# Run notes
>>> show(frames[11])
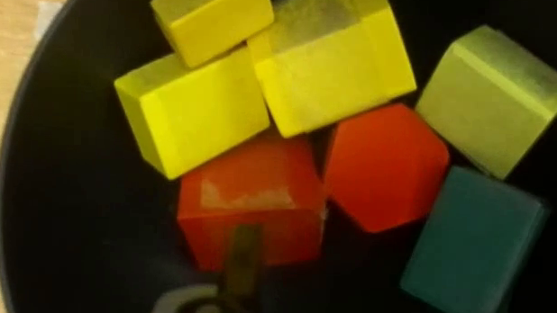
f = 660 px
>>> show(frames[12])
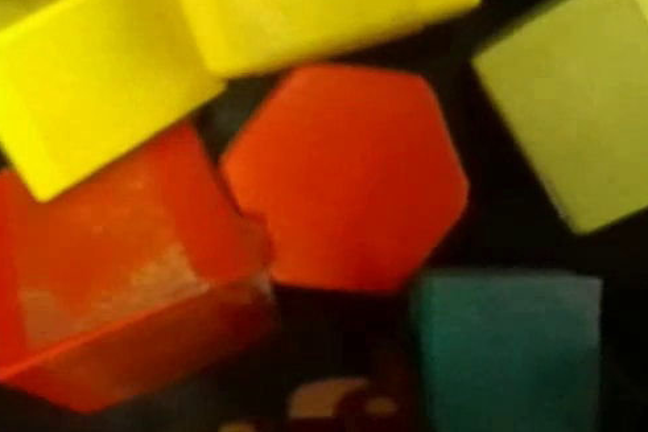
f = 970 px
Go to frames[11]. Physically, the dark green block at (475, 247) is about 4.3 centimeters in length.
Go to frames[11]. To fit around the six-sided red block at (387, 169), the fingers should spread 3.8 centimeters.
